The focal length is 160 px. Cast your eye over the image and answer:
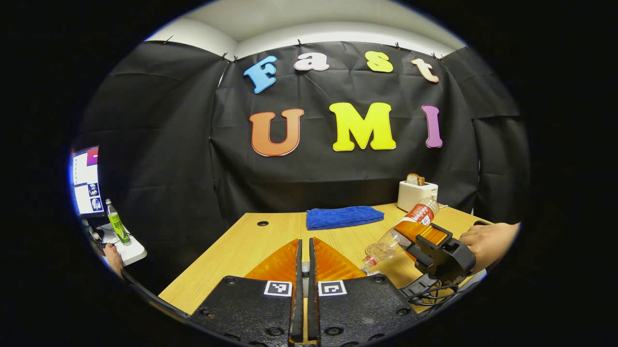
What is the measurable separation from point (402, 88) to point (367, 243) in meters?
0.962

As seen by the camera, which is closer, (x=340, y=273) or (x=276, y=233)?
(x=340, y=273)

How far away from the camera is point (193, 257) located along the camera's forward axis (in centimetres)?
53.5

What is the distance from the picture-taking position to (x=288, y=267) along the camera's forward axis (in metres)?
0.093

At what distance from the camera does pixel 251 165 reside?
2.496ft

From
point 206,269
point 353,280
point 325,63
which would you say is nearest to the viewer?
point 353,280

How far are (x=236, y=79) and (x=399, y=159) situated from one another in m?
1.152

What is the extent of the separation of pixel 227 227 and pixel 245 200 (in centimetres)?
23.0

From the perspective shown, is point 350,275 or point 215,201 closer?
point 350,275

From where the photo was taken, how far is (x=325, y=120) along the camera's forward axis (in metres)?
0.735

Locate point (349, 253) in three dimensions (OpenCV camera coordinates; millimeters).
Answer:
(121, 256, 377)

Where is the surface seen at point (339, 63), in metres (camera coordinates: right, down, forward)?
(0.204, -0.803, 0.718)

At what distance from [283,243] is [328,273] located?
429 millimetres

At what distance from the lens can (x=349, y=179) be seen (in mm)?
716

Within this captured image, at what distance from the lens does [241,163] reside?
2.504ft

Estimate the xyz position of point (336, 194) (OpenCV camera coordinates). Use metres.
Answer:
(0.143, 0.110, 0.733)

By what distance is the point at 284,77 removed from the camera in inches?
30.01

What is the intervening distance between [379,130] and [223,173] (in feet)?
2.886

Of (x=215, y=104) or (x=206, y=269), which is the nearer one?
(x=206, y=269)

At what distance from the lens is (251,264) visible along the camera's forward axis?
33.3 cm

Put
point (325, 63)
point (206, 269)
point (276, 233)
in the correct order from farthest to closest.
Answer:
point (325, 63), point (276, 233), point (206, 269)

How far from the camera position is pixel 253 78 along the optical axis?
787 millimetres

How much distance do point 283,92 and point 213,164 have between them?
0.615 meters
